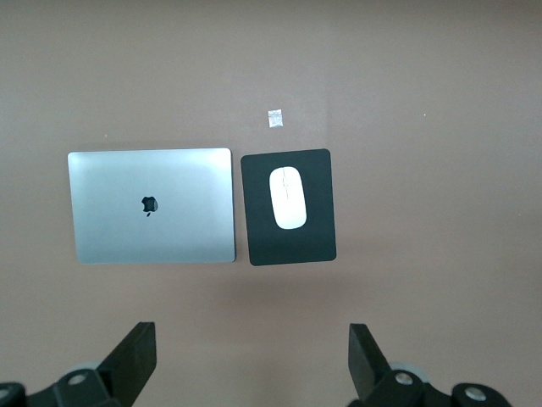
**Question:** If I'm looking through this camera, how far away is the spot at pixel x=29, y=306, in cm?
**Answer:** 64.5 centimeters, roughly.

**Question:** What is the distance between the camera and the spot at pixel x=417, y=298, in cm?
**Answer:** Around 61.8 centimeters.

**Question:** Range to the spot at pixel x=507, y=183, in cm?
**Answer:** The depth is 58.8 centimeters.

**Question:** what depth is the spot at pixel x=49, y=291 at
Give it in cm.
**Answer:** 64.0 centimeters or so.

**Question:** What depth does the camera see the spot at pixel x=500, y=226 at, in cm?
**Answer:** It's roughly 59.7 centimeters from the lens.

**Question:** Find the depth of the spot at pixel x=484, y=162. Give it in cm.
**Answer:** It's 58.5 centimeters away.

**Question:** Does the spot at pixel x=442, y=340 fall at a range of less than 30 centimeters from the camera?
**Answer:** Nope

